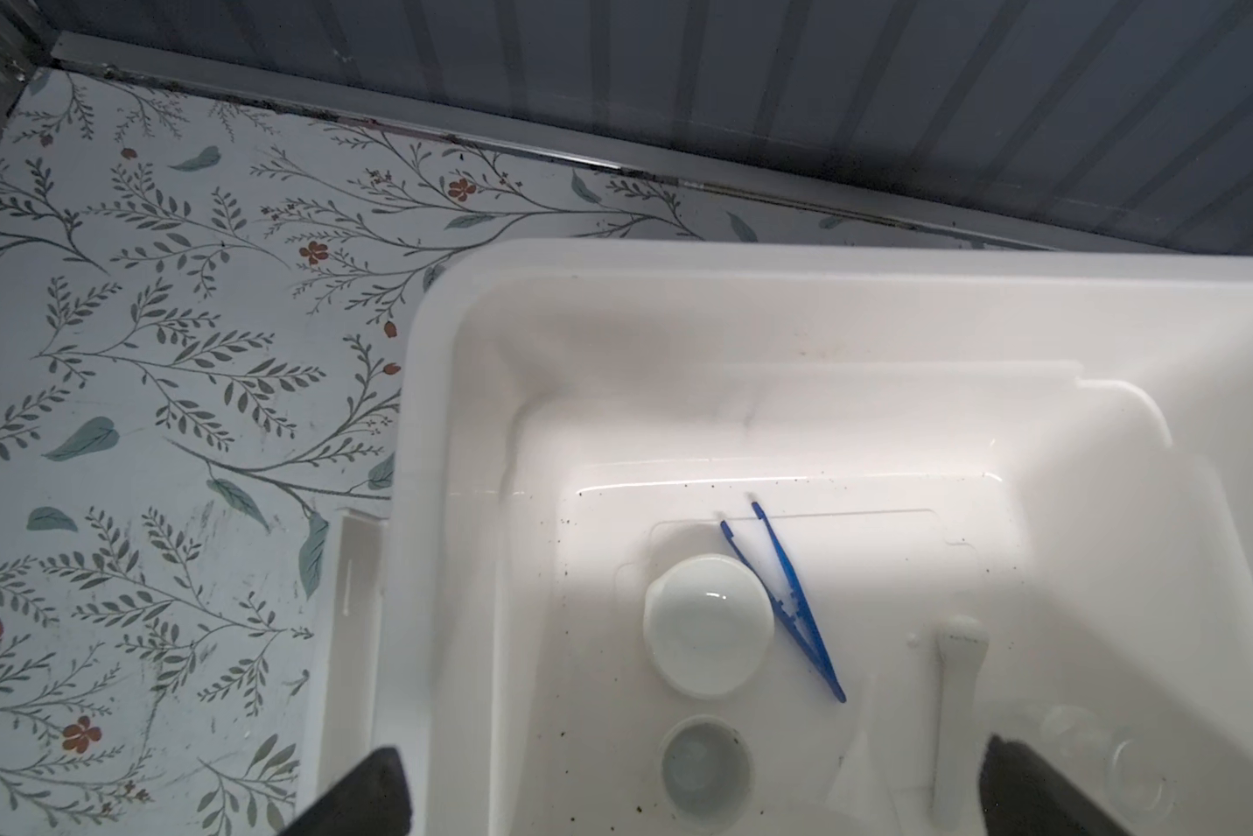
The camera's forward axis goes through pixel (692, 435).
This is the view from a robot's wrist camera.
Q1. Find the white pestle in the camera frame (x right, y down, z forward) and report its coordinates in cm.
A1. 13.9, 14.4, 31.8

